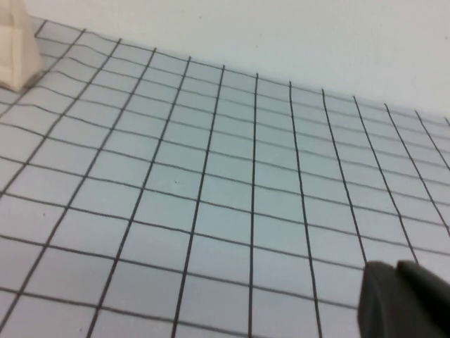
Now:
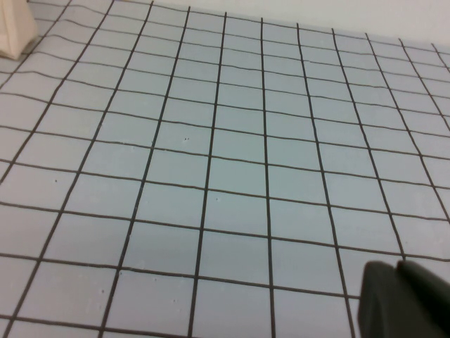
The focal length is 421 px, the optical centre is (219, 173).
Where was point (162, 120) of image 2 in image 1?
[155, 161]
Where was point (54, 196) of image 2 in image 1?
[40, 230]
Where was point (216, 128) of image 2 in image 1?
[206, 174]
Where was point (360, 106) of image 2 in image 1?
[344, 164]
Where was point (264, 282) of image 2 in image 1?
[243, 330]
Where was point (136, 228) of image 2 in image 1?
[119, 267]
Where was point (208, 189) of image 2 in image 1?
[194, 233]
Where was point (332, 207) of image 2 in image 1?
[313, 260]
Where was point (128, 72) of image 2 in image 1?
[125, 113]
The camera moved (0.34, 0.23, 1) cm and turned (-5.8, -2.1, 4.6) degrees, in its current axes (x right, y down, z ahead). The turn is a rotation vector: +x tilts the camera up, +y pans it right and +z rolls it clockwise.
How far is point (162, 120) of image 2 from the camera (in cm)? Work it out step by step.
Same point in image 1: (155, 161)
Lens distortion: small
Corrected for the turn = (155, 161) rotated by (5.8, 2.1, -4.6) degrees = (168, 123)
Shift in x = 168 − 162 = 6 px, too small to triangulate
Depth by eye ≈ 40.6 cm
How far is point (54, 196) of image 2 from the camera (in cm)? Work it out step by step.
Same point in image 1: (40, 230)
Lens distortion: small
Corrected for the turn = (40, 230) rotated by (5.8, 2.1, -4.6) degrees = (63, 200)
Shift in x = 63 − 54 = 9 px, too small to triangulate
Depth by eye ≈ 31.8 cm
